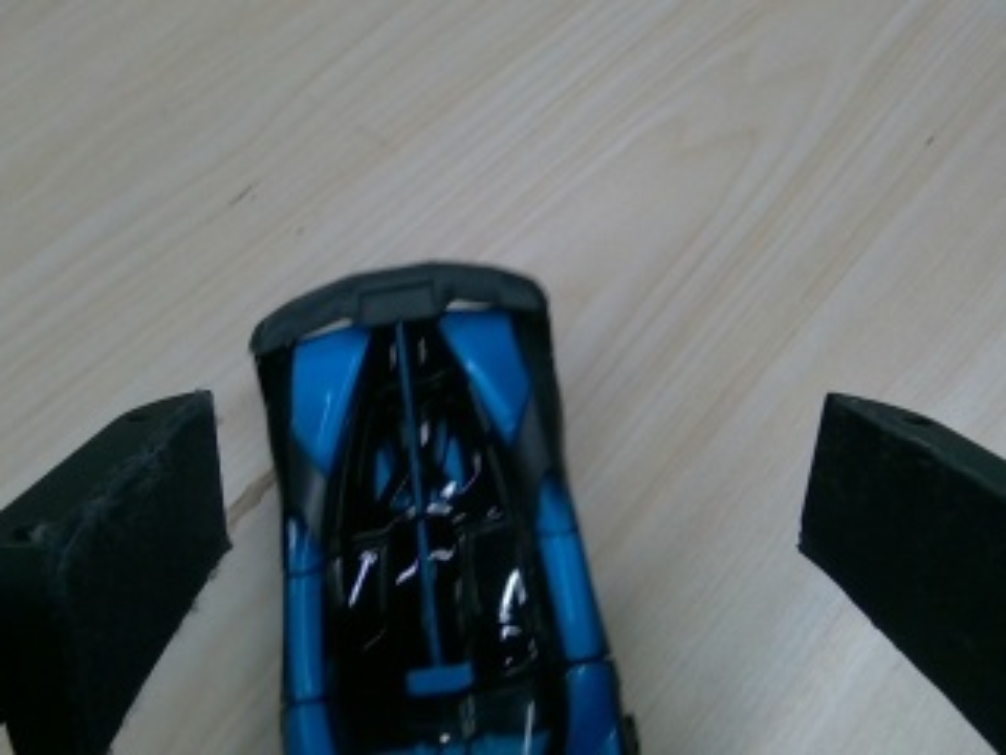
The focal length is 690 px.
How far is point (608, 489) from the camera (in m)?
0.167
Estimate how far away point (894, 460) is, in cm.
8.1
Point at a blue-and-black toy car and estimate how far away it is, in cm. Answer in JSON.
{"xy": [429, 536], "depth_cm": 12.9}
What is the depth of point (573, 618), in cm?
12.2
